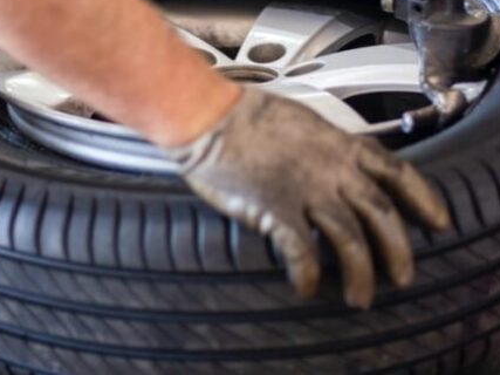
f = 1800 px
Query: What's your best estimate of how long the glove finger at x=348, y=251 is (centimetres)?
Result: 8 cm
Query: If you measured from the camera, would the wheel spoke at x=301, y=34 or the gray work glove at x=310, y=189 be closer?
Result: The gray work glove
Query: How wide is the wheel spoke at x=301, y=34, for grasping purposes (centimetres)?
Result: 5 cm
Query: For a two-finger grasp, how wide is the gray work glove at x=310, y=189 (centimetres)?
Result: 10 cm
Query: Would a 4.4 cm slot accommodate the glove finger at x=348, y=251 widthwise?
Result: Yes
